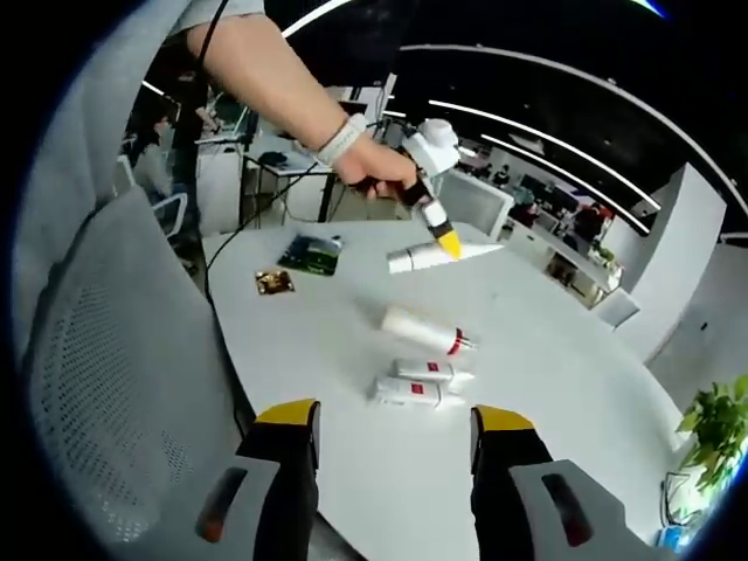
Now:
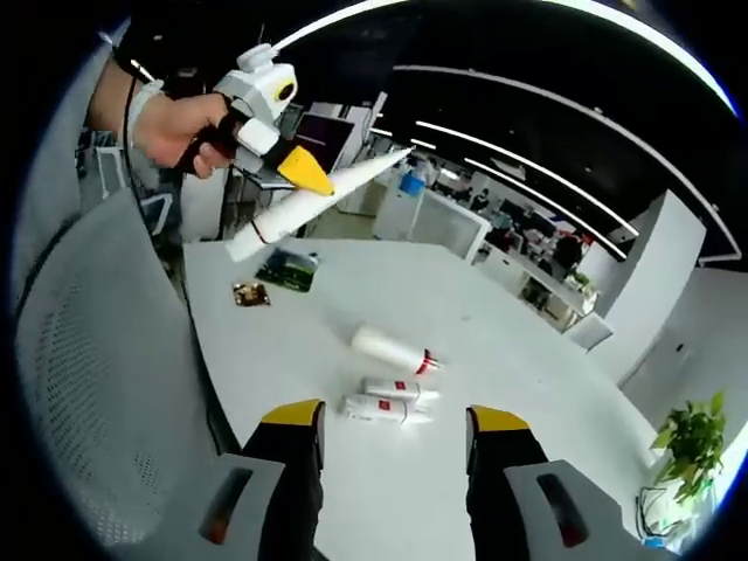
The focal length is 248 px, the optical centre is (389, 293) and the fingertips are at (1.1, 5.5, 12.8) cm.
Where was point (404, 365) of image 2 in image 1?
[436, 345]
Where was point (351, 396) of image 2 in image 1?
[382, 380]
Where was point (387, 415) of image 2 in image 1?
[420, 399]
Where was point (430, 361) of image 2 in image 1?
[462, 341]
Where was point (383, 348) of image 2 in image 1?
[414, 330]
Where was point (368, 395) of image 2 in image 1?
[400, 378]
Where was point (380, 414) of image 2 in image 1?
[413, 397]
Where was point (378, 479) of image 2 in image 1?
[410, 465]
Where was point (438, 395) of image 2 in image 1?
[472, 376]
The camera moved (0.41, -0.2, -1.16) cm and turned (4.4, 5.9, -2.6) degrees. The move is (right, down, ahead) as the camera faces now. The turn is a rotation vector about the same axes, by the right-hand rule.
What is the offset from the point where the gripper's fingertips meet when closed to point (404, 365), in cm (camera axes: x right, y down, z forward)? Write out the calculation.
Match in image 1: (436, 345)
Lens distortion: small
With the camera's turn undone = (436, 345) rotated by (-4.4, -5.9, 2.6) degrees = (408, 366)
Shift in x = 408 − 404 = 4 px, too small to triangulate
Depth ≈ 38.3 cm
Right of the camera ≈ 2.5 cm
Down from the camera ≈ 11.5 cm
From the fingertips = (right, down, depth) − fingertips = (2.5, 11.5, 38.3) − (1.1, 5.5, 12.8) = (1.4, 6.0, 25.5) cm
Is that point where the fingertips would close? no
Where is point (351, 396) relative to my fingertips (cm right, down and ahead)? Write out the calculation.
Match in image 1: (382, 380)
Lens distortion: small
With the camera's turn undone = (382, 380) rotated by (-4.4, -5.9, 2.6) degrees = (351, 402)
Shift in y = 402 − 396 = 6 px, too small to triangulate
Depth ≈ 28.2 cm
Right of the camera ≈ -4.7 cm
Down from the camera ≈ 12.7 cm
From the fingertips = (right, down, depth) − fingertips = (-4.7, 12.7, 28.2) − (1.1, 5.5, 12.8) = (-5.8, 7.2, 15.4) cm
Is that point where the fingertips would close? no
